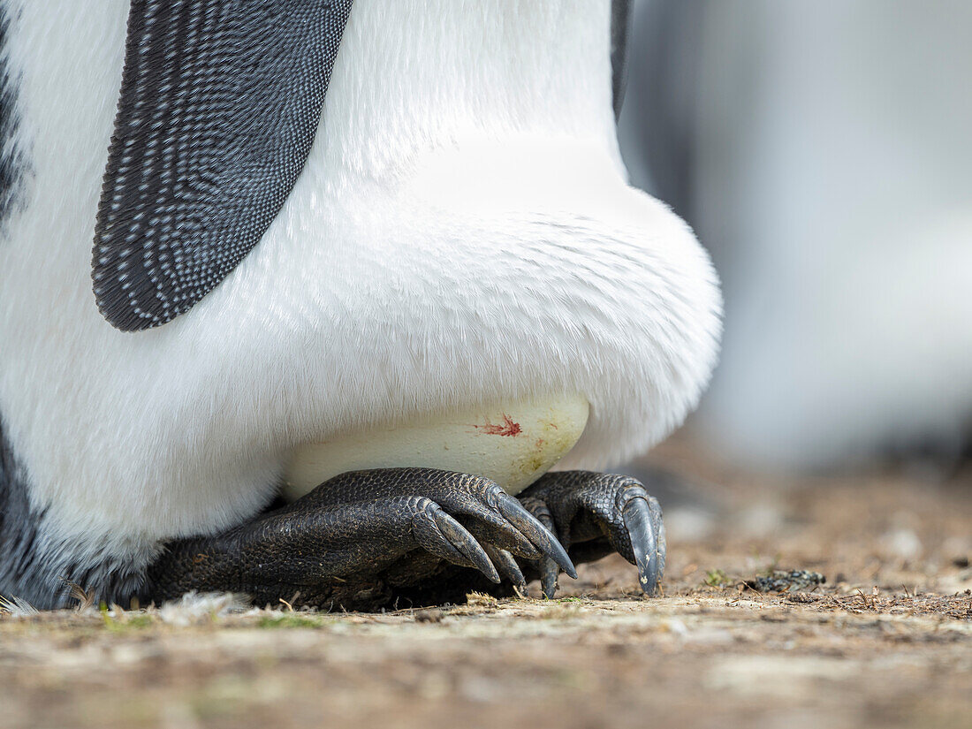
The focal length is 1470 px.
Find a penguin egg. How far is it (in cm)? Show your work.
Location: (452, 444)
Opposite edges: (285, 467), (586, 424)
Size in the image = √((586 - 285)² + (467 - 424)²) = 304 px
Actual size ≈ 10.0 cm
Depth = focal length × actual size / size in the image = 1470 × 10.0 / 304 = 48.4 cm
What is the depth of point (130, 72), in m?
0.461
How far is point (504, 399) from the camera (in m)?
0.476
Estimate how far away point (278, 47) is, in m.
0.465
